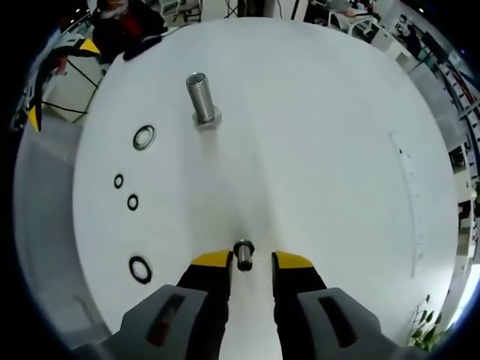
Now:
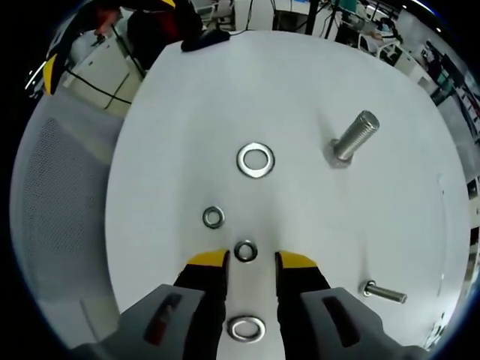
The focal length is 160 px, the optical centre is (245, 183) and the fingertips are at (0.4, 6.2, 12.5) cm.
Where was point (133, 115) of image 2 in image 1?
[91, 125]
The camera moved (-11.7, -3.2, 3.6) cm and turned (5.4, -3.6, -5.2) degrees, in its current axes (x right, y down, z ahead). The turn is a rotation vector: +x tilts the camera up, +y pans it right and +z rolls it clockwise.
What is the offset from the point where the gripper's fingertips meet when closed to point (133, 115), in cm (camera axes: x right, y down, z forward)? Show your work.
Same point in image 1: (91, 125)
Lens distortion: too large to triangulate
Depth by eye ≈ 17.6 cm
Right of the camera ≈ -16.6 cm
Down from the camera ≈ -10.0 cm
Offset = (right, down, depth) - fingertips = (-16.6, -10.0, 17.6) - (0.4, 6.2, 12.5) = (-17.0, -16.2, 5.1) cm
If I closed now, would that point be between the fingertips? no
